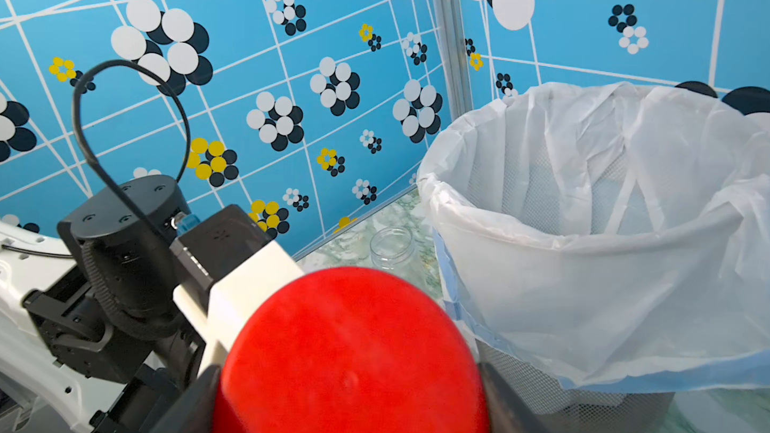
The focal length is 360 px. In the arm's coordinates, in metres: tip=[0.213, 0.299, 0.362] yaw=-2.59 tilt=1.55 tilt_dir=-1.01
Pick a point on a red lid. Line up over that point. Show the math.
Red lid: at (351, 410)
Where the gripper would land: (339, 384)
Gap right in the image ≈ 0.006 m
Gap up in the image ≈ -0.014 m
Image right, in the arm's axes = (cos(yaw), sin(yaw)) = (cos(-2.59), sin(-2.59)) = (-0.852, -0.524)
Image up, in the arm's axes = (-sin(yaw), cos(yaw)) = (0.524, -0.852)
Move = gap right × image right + gap up × image up = 0.006 × (-0.852, -0.524) + (-0.014) × (0.524, -0.852) = (-0.012, 0.009) m
Goal = tip + move = (0.213, 0.299) + (-0.012, 0.009) = (0.201, 0.308) m
Length of the move = √((-0.012)² + 0.009²) = 0.015 m
Lined up already (within 0.02 m)? 0.015 < 0.02, so yes
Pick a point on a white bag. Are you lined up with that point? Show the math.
White bag: at (607, 202)
Where the gripper would land: (339, 384)
Gap right in the image ≈ 0.249 m
Gap up in the image ≈ 0.274 m
Image right, in the arm's axes = (cos(yaw), sin(yaw)) = (cos(-2.59), sin(-2.59)) = (-0.852, -0.524)
Image up, in the arm's axes = (-sin(yaw), cos(yaw)) = (0.524, -0.852)
Move = gap right × image right + gap up × image up = 0.249 × (-0.852, -0.524) + 0.274 × (0.524, -0.852) = (-0.069, -0.364) m
Goal = tip + move = (0.213, 0.299) + (-0.069, -0.364) = (0.144, -0.065) m
Length of the move = √((-0.069)² + (-0.364)²) = 0.370 m
Lined up (within 0.02 m)? 0.370 ≥ 0.02, so no
